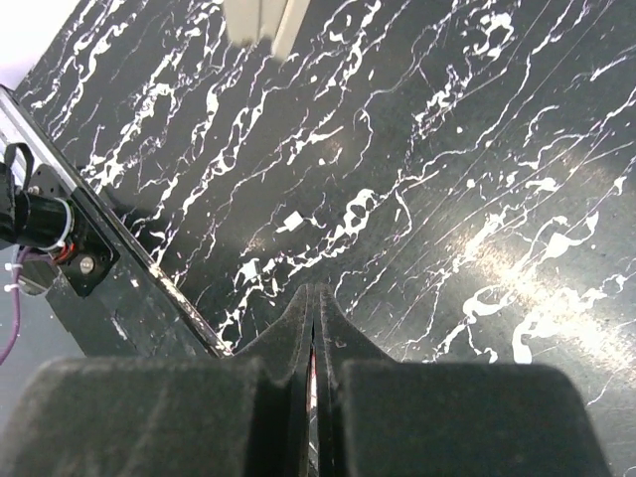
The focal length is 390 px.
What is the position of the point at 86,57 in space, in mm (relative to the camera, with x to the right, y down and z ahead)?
(-318, -254, 528)

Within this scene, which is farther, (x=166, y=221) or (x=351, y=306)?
(x=166, y=221)

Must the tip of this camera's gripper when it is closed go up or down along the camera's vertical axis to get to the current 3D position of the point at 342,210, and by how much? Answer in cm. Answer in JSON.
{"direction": "up", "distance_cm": 4.9}

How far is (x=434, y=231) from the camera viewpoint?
0.326 m

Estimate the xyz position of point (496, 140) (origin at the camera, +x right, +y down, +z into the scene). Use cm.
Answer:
(14.7, -8.4, 32.0)

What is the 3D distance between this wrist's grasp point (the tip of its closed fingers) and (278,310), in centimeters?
22.2

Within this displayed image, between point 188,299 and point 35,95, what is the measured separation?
1.360 ft

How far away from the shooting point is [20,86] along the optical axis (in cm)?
57.3

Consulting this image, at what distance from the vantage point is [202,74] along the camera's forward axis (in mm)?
448

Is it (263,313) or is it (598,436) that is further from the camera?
(263,313)

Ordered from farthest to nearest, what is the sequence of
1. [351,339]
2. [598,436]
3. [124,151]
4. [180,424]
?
[124,151] > [598,436] > [351,339] > [180,424]

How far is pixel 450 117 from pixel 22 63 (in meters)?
0.632

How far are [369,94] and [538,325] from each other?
0.806 ft

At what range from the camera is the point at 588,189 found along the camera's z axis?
0.290m

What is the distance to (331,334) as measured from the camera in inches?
3.74

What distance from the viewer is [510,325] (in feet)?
0.965

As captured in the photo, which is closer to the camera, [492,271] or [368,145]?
[492,271]

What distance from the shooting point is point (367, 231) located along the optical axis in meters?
0.346

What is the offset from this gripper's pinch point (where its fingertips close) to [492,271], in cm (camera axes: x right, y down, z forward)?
(13.8, 0.3, 15.6)

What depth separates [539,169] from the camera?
1.000ft

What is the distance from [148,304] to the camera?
1.390ft

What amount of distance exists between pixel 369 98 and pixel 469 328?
22.4 centimetres

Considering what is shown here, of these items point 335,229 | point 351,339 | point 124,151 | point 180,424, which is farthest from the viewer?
point 124,151

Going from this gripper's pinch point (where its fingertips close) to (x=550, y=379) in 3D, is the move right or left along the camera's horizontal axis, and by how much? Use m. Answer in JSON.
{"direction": "right", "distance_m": 0.021}

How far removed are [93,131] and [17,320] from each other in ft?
0.849

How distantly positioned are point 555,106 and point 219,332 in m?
0.356

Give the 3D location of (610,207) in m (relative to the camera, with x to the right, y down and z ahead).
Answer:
(0.215, -0.026, 0.283)
